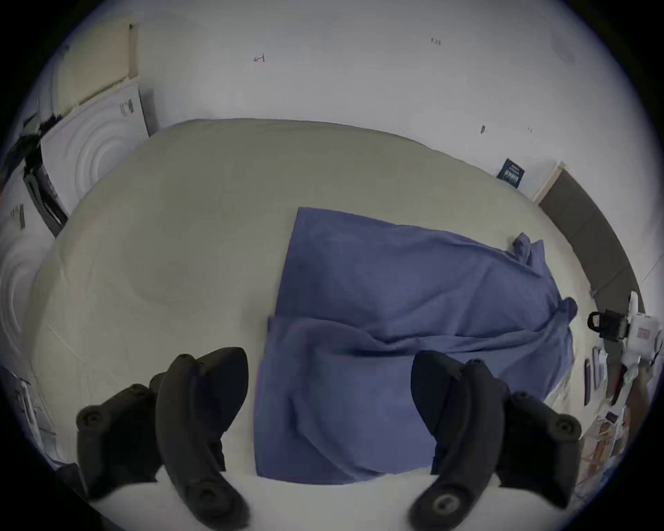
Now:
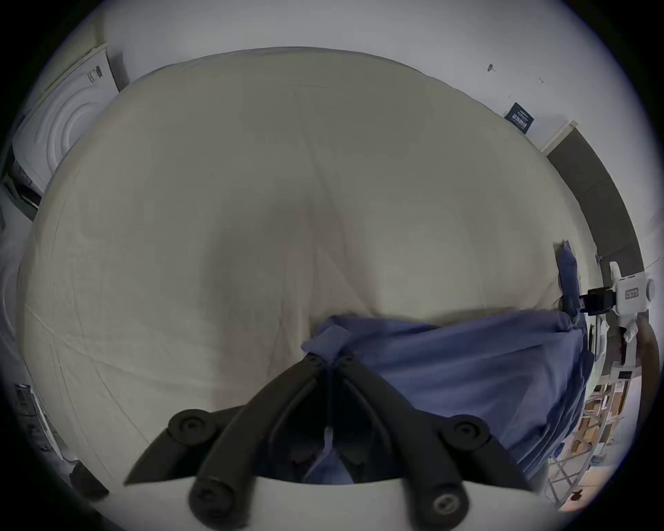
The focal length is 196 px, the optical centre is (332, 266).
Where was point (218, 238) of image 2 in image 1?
[272, 335]
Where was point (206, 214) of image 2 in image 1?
[259, 313]
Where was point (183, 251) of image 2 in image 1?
[242, 341]
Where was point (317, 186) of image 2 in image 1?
[343, 296]
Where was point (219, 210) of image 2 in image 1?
[270, 311]
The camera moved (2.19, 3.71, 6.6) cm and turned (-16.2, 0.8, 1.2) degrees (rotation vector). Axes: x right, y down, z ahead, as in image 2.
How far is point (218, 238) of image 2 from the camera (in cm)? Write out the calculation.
Same point in image 1: (272, 335)
Lens distortion: too large to triangulate
Depth ≈ 12.8 cm
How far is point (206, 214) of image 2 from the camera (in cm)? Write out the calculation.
Same point in image 1: (259, 313)
Lens distortion: too large to triangulate
Depth ≈ 13.2 cm
